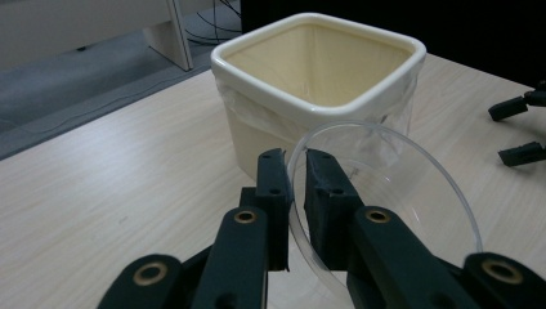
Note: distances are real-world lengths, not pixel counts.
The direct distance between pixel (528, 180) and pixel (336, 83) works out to two hundred sixty-two millimetres.
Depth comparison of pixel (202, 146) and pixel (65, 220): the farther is pixel (202, 146).
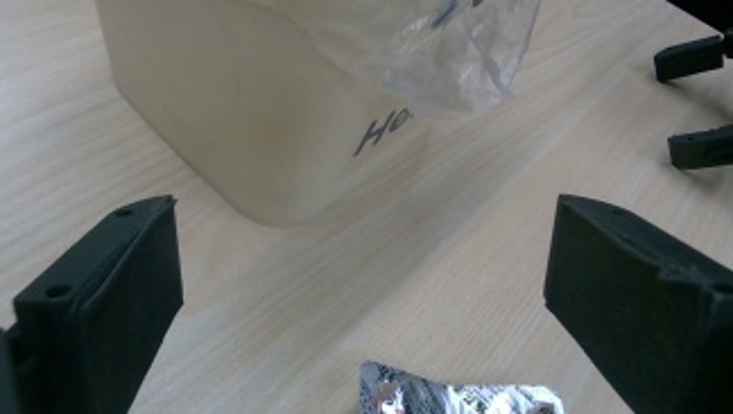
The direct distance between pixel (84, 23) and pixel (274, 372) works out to two hundred twenty-two millimetres.
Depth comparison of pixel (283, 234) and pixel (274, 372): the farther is pixel (283, 234).
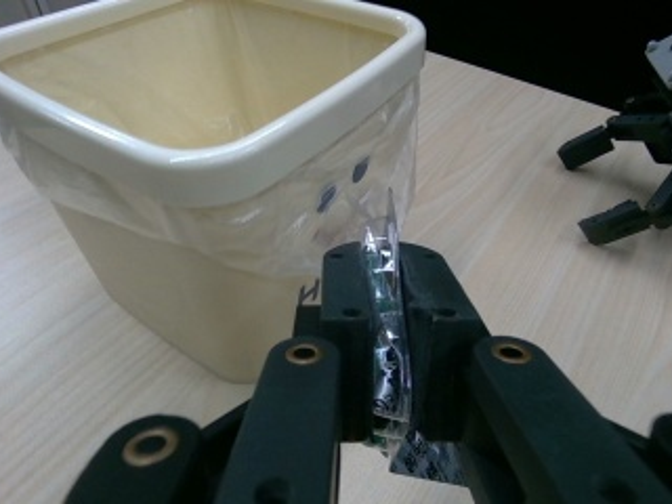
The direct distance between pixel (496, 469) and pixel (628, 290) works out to two hundred ninety-six millimetres.
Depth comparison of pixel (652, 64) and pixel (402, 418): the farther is pixel (652, 64).
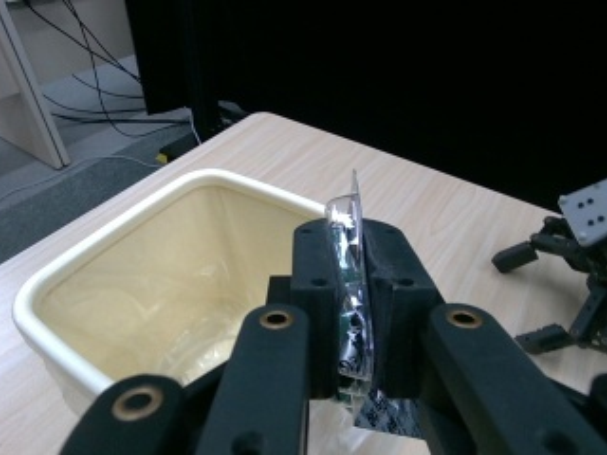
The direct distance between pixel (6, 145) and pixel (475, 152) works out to one thousand eight hundred seventy-four millimetres.
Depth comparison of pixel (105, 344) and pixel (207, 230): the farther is pixel (207, 230).
